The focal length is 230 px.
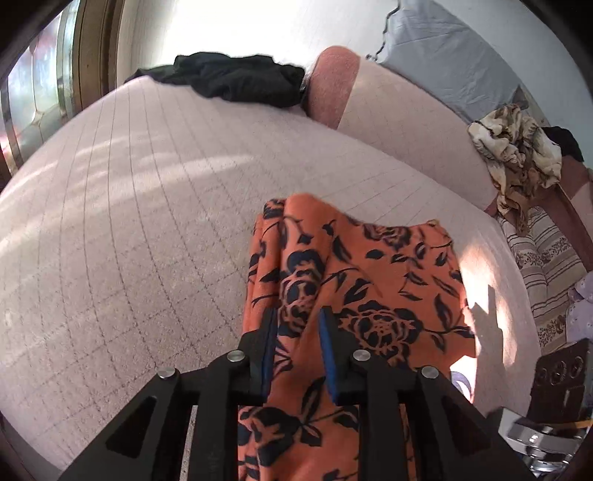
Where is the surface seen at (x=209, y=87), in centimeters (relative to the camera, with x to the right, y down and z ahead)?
(-18.2, -35.4, 36.1)

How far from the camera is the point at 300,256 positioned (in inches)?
6.56

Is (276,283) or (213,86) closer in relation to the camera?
(276,283)

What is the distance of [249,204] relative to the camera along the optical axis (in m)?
0.252

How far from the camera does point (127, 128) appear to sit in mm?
267

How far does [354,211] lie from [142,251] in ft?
0.874

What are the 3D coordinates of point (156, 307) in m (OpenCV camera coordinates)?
(-0.112, 0.043, 0.155)

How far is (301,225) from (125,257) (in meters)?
0.164

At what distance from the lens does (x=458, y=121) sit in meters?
0.485

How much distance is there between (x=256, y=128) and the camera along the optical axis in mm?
359

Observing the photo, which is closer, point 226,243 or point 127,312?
point 127,312

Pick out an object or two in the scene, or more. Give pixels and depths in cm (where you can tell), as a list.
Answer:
- beige patterned cloth (519, 148)
- pale quilted bed (130, 241): 17.7 cm
- pink bolster (389, 111): 46.3 cm
- orange garment (371, 289): 17.9 cm
- black garment (237, 80): 35.1 cm

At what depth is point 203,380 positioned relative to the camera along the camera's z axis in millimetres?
70

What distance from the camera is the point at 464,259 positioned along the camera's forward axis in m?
0.359

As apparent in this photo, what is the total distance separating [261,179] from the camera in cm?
28.3

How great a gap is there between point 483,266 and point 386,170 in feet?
1.024

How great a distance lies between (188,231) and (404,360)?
22.4cm

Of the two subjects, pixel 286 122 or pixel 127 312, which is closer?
pixel 127 312
